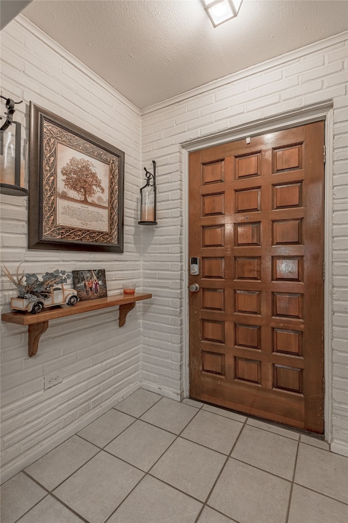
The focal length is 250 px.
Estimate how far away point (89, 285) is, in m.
1.820
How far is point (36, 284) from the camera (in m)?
1.385
